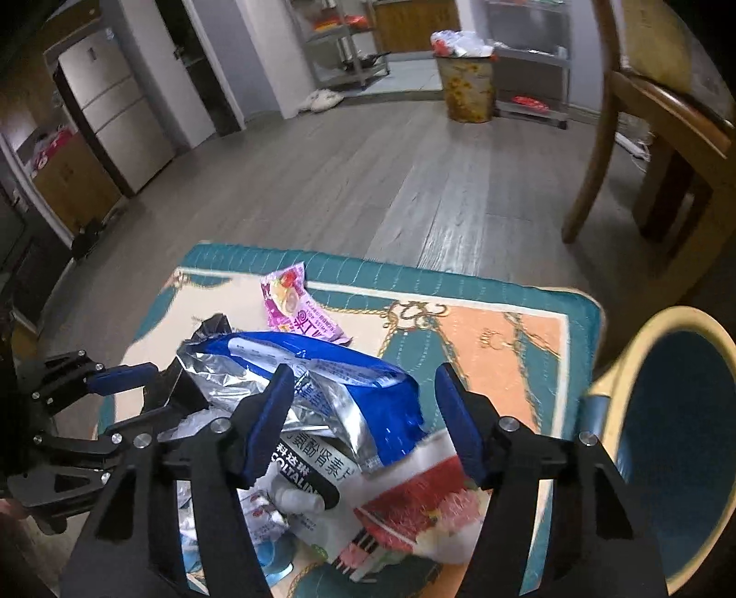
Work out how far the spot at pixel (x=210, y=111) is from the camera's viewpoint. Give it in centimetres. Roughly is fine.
183 cm
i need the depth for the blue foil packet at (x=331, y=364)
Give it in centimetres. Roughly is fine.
15 cm
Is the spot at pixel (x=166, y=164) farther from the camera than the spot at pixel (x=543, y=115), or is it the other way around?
the spot at pixel (x=166, y=164)
